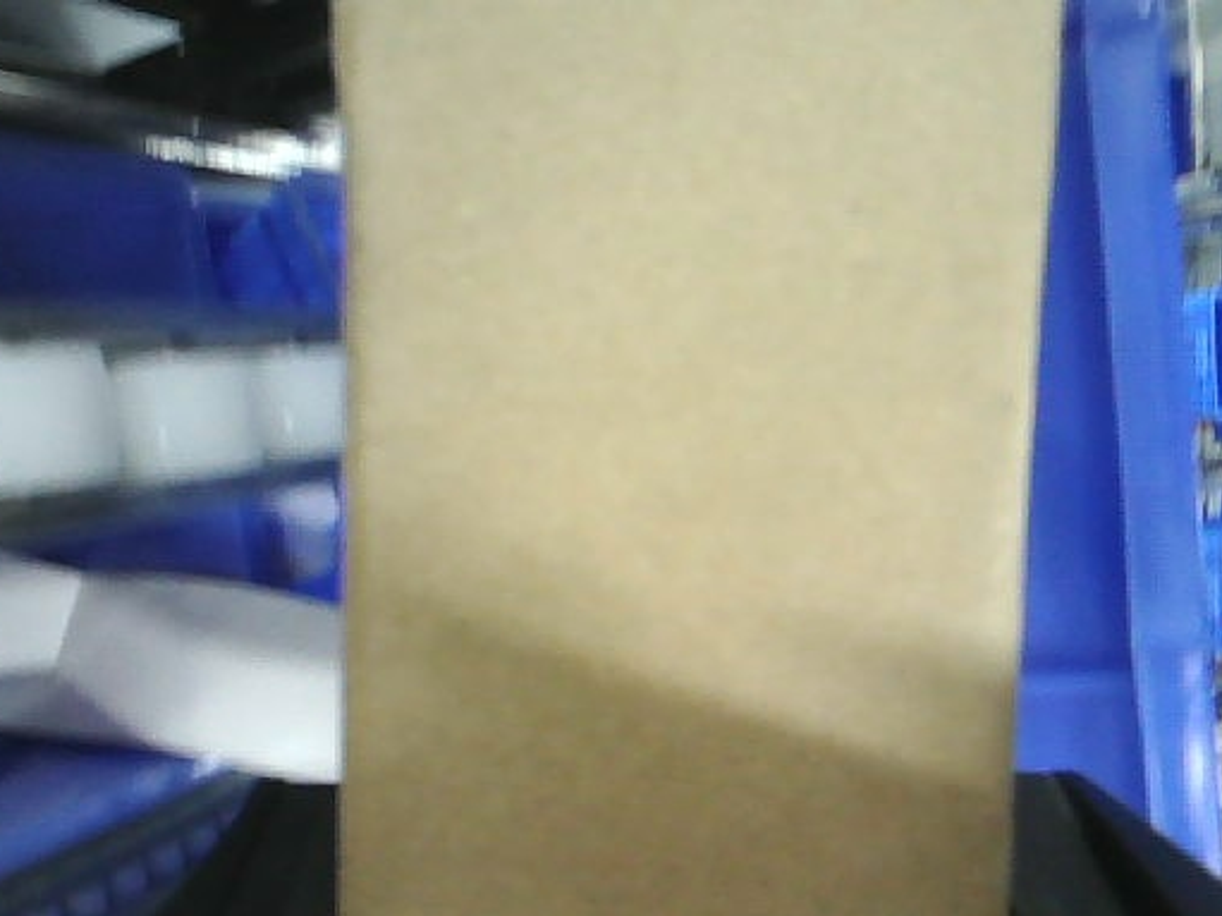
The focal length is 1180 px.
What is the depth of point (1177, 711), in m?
0.295
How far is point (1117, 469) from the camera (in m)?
0.297
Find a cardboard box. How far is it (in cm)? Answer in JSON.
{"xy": [689, 479], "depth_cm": 8.3}
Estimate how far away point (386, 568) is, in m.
0.084
